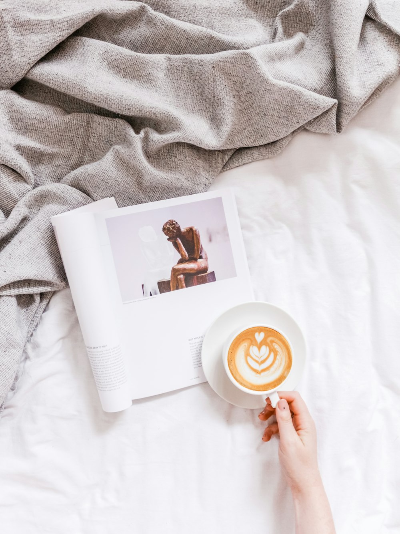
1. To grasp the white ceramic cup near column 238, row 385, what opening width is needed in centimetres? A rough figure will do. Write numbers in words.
ten centimetres
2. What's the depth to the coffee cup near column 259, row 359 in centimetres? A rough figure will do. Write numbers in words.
eighty-two centimetres
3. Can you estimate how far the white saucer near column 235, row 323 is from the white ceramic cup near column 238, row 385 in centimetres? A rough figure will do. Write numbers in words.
ten centimetres
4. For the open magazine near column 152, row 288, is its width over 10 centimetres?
yes
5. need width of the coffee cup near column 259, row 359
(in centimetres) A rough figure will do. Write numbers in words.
ten centimetres
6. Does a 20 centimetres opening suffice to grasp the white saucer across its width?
yes
